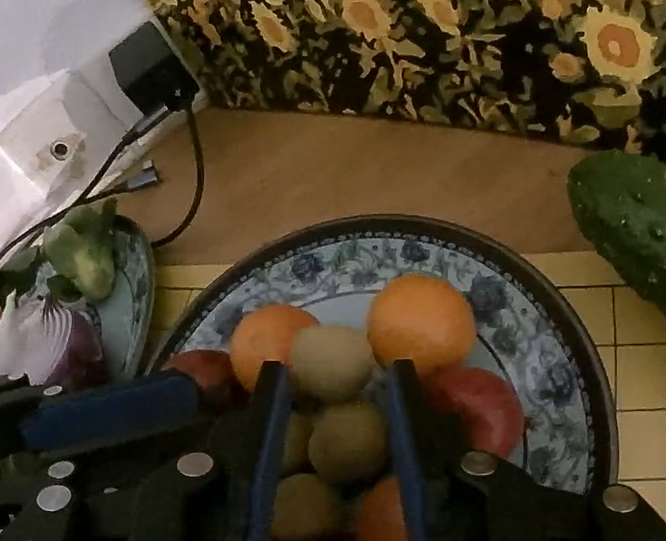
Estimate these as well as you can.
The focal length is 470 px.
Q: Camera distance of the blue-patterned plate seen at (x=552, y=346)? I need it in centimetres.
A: 13.3 cm
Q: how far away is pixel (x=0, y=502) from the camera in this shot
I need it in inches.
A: 2.9 in
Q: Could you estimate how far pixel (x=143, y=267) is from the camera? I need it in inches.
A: 9.5 in
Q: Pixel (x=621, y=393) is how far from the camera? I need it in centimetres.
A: 12.8 cm
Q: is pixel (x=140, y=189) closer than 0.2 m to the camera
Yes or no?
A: No
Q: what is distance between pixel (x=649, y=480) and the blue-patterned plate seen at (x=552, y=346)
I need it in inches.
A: 2.2 in
